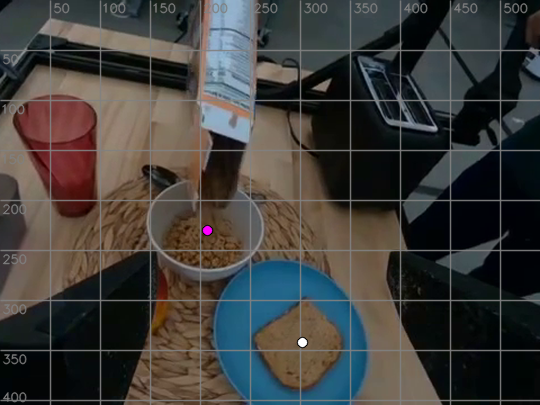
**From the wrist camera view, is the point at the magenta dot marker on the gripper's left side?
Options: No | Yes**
Yes

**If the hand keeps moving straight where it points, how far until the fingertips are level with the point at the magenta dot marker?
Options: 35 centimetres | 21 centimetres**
35 centimetres

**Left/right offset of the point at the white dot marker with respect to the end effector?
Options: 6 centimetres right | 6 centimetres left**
6 centimetres right

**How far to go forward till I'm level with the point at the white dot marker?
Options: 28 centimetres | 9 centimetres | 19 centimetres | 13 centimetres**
28 centimetres

